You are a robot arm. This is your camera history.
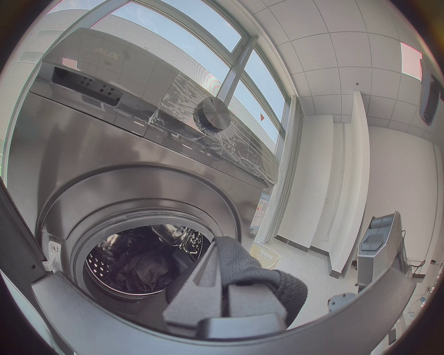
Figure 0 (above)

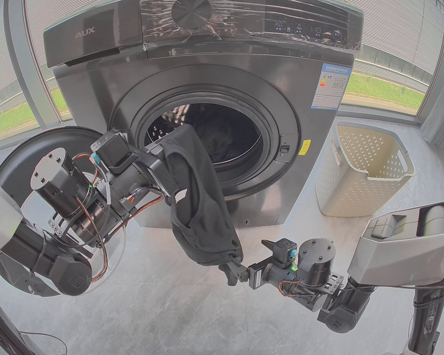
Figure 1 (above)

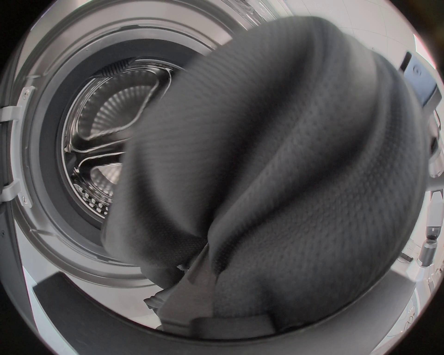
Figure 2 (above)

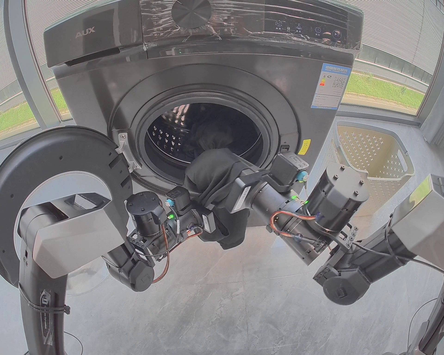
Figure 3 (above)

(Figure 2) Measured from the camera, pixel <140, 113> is 0.292 metres away.
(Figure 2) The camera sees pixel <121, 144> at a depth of 0.291 metres.
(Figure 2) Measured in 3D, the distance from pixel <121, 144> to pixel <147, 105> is 0.144 metres.
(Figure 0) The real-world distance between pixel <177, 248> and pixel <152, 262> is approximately 0.244 metres.
